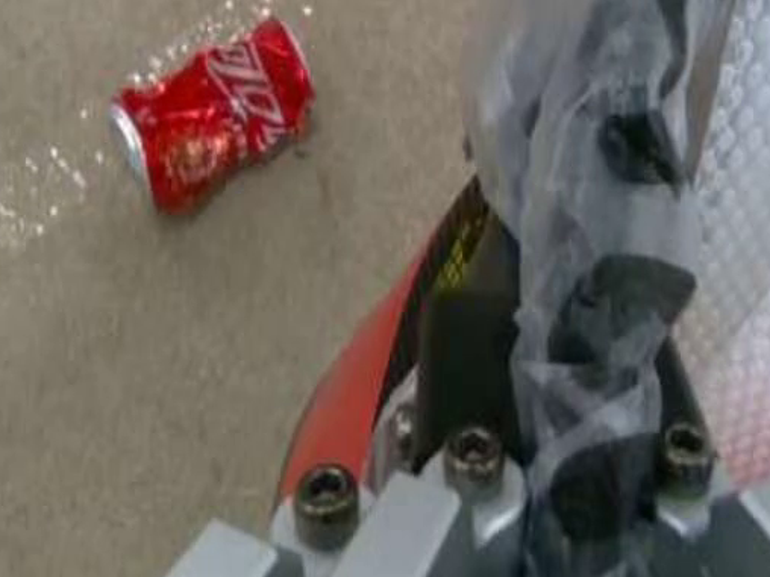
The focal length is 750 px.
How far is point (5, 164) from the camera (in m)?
0.47
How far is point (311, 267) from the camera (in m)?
0.51
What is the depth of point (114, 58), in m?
0.51
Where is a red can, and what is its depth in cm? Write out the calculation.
Pixel: (211, 112)
Edge pixels: (131, 163), (310, 73)
Span in the image = √((310 − 131)² + (163 − 73)²) = 200 px
Physical span ≈ 12.2 cm
Depth = focal length × physical span / span in the image = 750 × 12.2 / 200 = 45.8 cm
